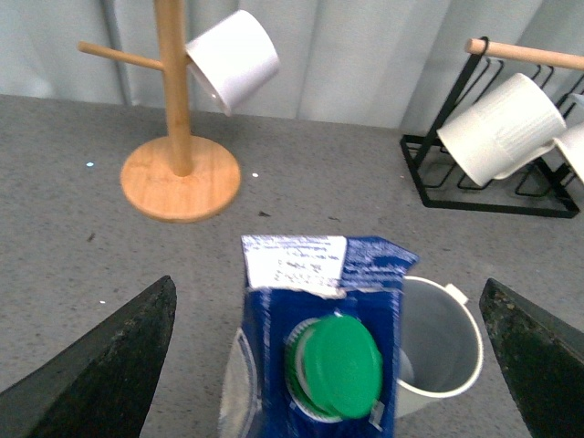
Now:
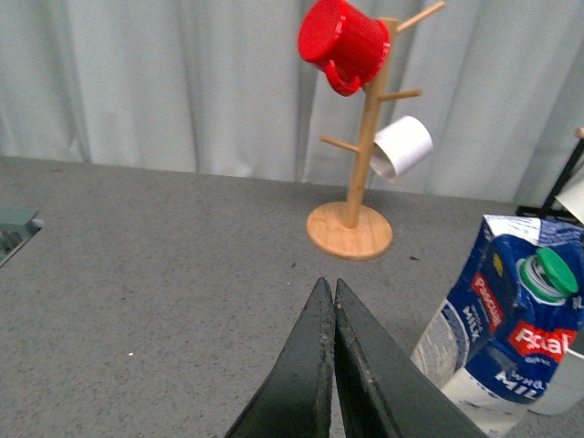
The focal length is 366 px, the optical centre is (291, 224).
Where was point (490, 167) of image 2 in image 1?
[373, 85]
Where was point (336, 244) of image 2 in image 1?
[156, 201]
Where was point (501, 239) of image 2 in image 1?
[259, 297]
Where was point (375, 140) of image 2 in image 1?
[188, 52]
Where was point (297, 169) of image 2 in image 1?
[123, 85]
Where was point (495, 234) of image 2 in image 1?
[253, 286]
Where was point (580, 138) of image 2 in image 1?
[471, 53]
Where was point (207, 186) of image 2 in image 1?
out of view
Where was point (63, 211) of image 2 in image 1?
out of view
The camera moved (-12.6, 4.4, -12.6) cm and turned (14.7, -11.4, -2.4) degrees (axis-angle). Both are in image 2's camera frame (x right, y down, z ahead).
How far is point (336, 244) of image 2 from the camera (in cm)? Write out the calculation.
Same point in image 1: (156, 201)
Lens distortion: small
Without the rotation = (156, 201) rotated by (-14.7, 11.4, 2.4) degrees = (232, 291)
Parallax in x = 232 − 336 = -104 px
Pixels from centre = 232 − 291 = -59 px
Depth = (focal length × move right − pixels from centre × move ahead) / parallax = (366 × (-12.6) − (-59) × (-12.6)) / (-104) = (-4611.6 − 743.4) / (-104) = -5355 / (-104) = 51.5 cm
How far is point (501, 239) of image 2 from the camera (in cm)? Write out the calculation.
Same point in image 1: (259, 297)
Lens distortion: small
Without the rotation = (259, 297) rotated by (-14.7, 11.4, 2.4) degrees = (327, 403)
Parallax in x = 327 − 501 = -174 px
Pixels from centre = 327 − 291 = 36 px
Depth = (focal length × move right − pixels from centre × move ahead) / parallax = (366 × (-12.6) − 36 × (-12.6)) / (-174) = (-4611.6 − (-453.6)) / (-174) = -4158 / (-174) = 23.9 cm
